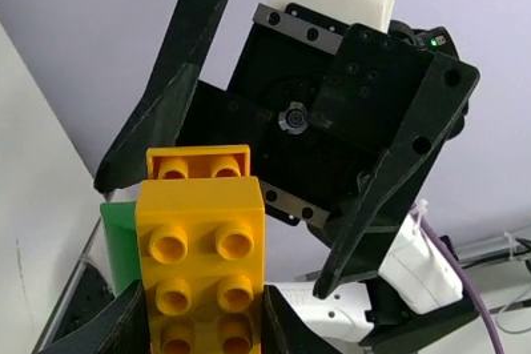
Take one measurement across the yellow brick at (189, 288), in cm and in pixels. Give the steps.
Real size ≈ 3.0 cm
Edges: (145, 290), (262, 286)
Apparent size = sqrt((262 - 145)^2 + (290 - 286)^2) = 117 px
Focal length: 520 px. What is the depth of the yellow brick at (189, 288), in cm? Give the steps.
Distance from the camera = focal length * real size / apparent size = 520 * 3.0 / 117 = 13.3 cm
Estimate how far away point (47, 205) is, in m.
0.62
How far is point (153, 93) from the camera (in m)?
0.21
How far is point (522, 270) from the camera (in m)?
0.85
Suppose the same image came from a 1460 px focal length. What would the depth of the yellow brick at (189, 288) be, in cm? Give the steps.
Distance from the camera = focal length * real size / apparent size = 1460 * 3.0 / 117 = 37.4 cm
